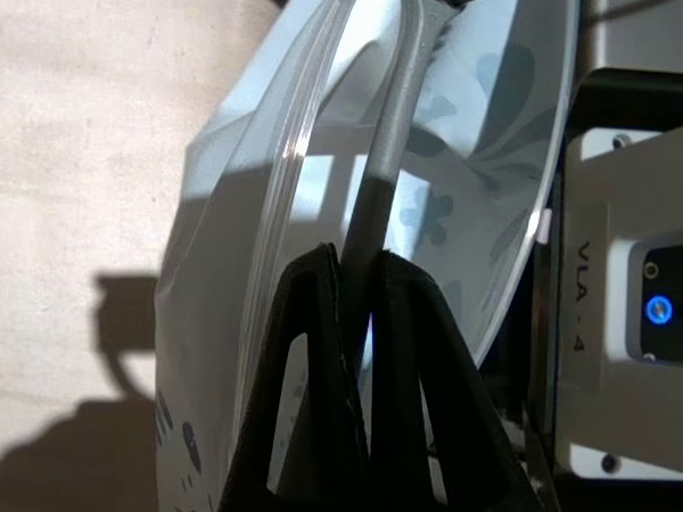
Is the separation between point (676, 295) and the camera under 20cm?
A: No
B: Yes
A
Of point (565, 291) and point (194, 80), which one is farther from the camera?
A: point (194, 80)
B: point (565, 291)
B
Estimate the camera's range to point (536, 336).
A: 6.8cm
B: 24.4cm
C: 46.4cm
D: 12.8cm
C
